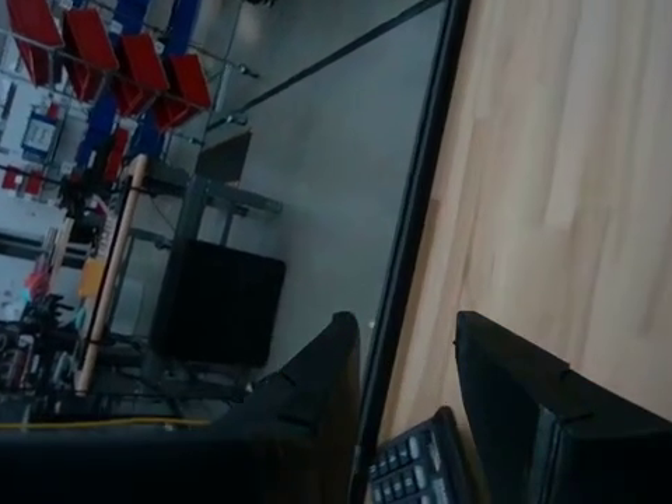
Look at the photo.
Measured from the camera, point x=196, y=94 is 11.7 ft away.
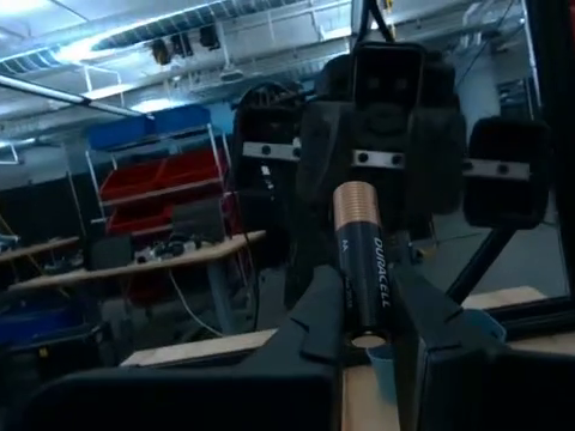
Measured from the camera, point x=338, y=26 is 12.9 ft away.
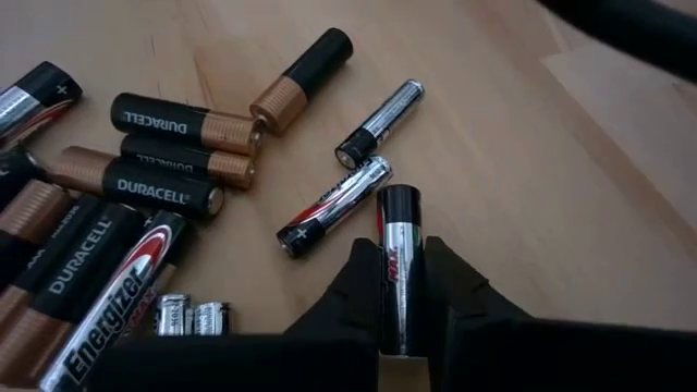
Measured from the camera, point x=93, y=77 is 0.4 ft away.
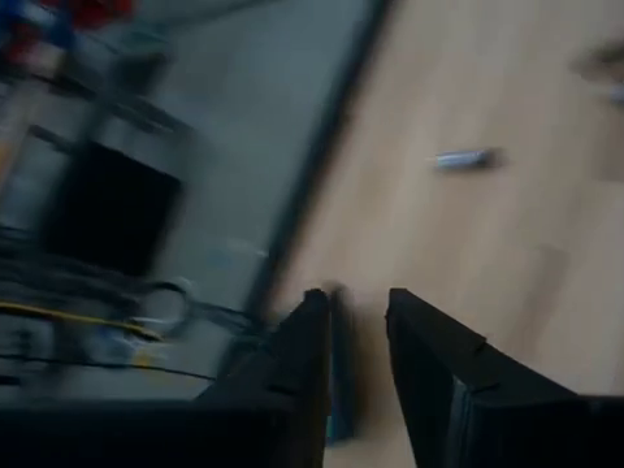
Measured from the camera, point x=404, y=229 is 1.2 ft away.
